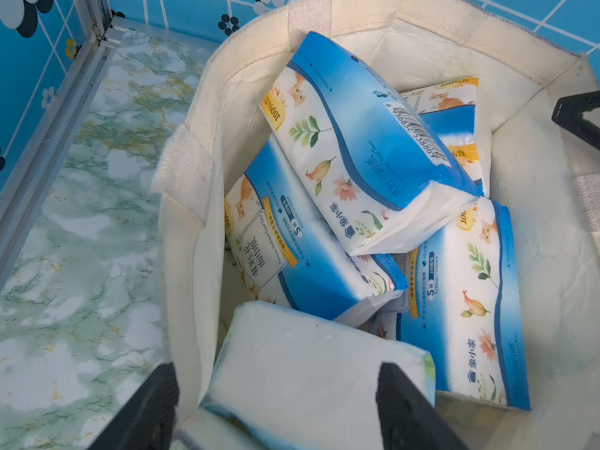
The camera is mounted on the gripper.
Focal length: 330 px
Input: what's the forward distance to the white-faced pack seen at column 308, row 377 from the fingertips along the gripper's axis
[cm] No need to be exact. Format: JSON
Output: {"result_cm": 4}
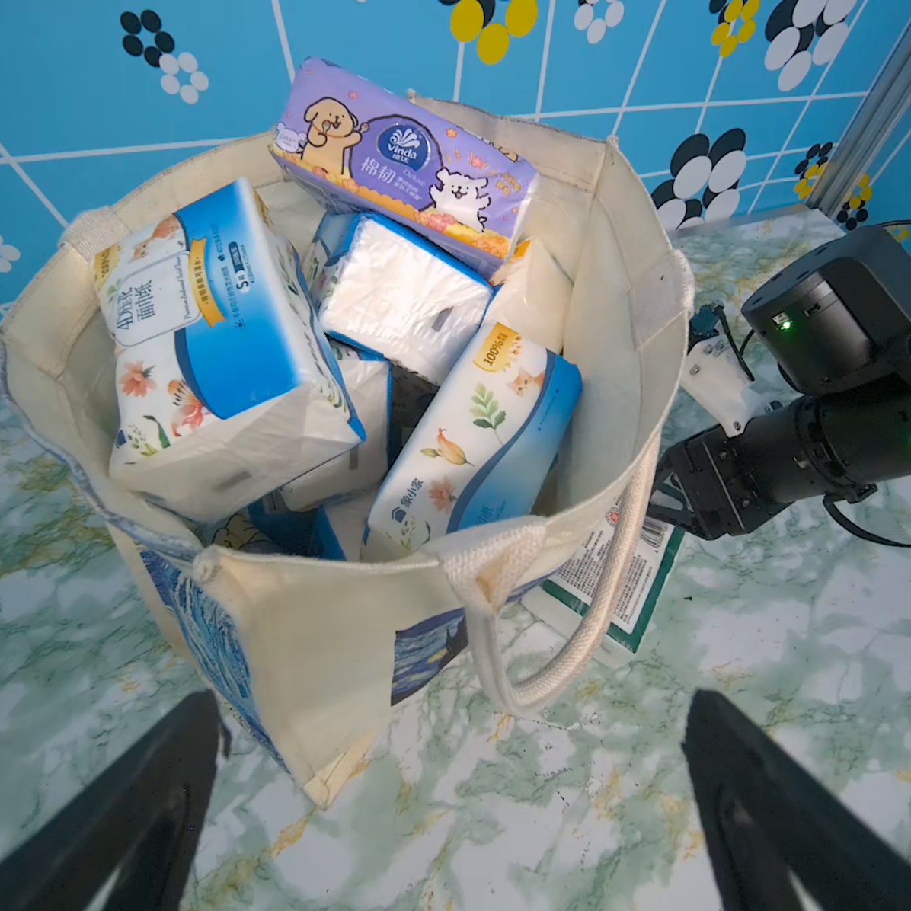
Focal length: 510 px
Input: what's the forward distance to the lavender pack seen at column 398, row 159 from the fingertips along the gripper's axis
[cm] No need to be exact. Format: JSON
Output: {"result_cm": 24}
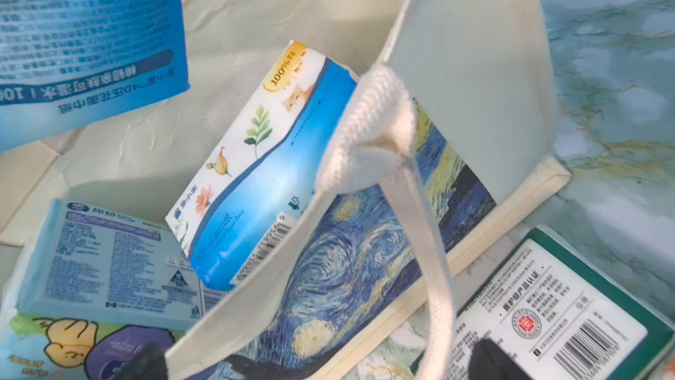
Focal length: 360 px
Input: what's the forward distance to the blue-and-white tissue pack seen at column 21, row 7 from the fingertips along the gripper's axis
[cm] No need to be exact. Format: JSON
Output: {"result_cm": 7}
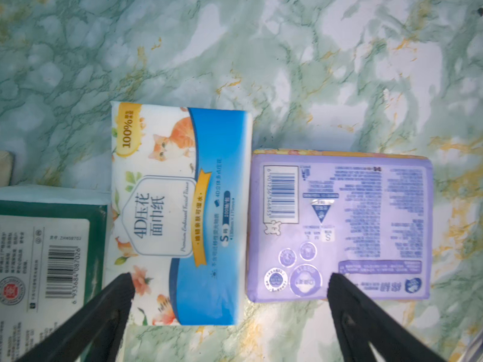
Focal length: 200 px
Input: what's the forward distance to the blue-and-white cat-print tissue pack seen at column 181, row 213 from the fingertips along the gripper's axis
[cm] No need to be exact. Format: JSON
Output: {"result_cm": 4}
